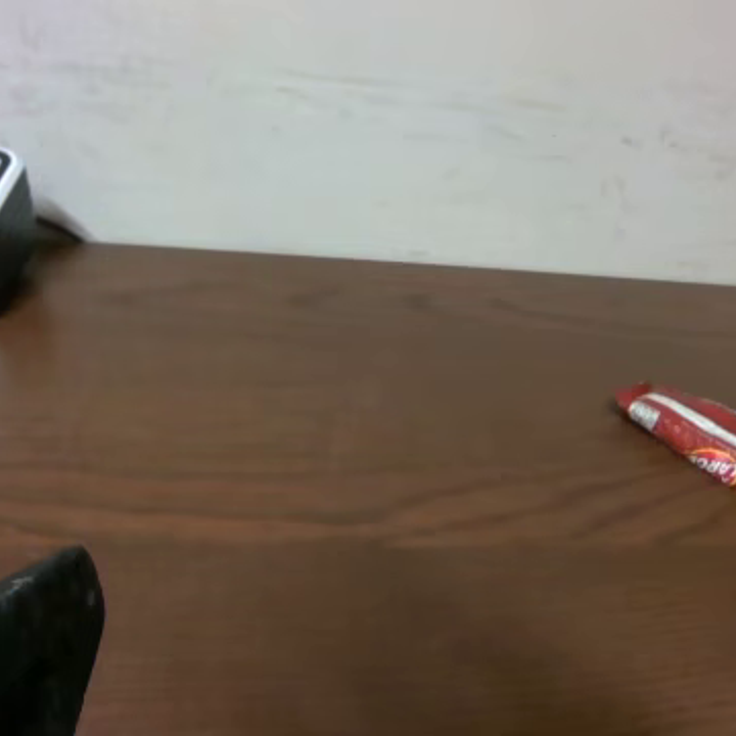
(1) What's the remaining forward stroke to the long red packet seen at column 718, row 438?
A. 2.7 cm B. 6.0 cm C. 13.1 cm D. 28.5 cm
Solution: D.
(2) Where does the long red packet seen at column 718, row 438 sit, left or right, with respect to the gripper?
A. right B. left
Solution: A.
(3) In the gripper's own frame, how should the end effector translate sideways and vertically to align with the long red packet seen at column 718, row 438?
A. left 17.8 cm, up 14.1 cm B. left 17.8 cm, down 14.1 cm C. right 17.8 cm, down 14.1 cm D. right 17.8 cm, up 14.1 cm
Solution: C.
